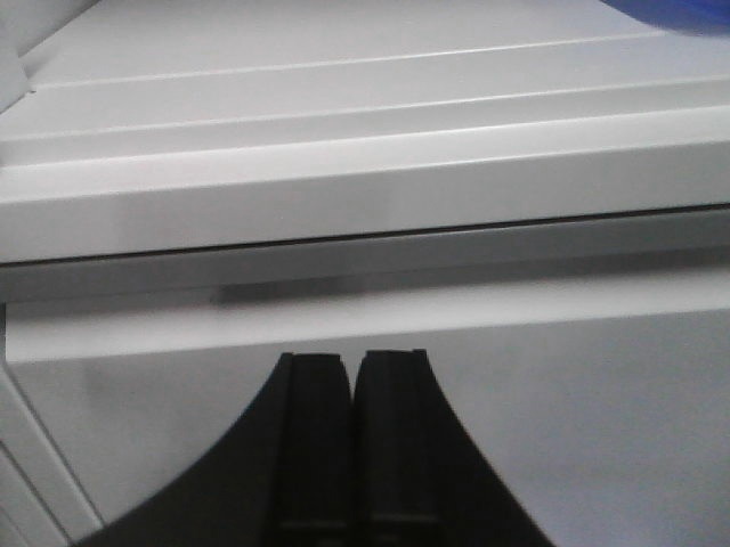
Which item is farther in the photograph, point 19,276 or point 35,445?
point 35,445

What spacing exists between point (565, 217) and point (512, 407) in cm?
9.0

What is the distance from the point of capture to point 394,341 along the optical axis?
0.712 feet

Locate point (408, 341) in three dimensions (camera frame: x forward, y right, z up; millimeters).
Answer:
(217, 22, -36)

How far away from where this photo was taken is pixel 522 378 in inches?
8.94

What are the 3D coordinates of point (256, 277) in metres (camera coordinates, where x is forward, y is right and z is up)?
(0.197, -0.034, -0.010)

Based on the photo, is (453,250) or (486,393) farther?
(486,393)

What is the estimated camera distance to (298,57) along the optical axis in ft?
0.811

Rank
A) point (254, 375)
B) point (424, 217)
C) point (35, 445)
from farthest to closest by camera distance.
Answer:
point (35, 445) → point (254, 375) → point (424, 217)

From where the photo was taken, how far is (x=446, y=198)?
0.179m

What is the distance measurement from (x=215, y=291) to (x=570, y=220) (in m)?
0.131

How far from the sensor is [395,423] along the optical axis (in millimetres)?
87

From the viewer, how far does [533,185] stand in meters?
0.177

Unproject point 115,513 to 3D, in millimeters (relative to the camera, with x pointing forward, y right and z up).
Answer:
(274, -114, -128)

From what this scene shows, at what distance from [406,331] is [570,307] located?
0.205 feet

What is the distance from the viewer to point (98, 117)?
20.7cm

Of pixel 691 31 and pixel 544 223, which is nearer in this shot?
pixel 544 223

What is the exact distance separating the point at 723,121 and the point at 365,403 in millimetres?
161

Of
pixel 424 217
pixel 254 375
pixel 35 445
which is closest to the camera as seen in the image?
pixel 424 217

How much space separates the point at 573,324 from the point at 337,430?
5.96 inches

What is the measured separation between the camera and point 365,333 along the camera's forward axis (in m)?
0.215

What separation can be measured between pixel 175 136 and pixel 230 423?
4.78 inches

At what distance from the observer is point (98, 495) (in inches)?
10.47
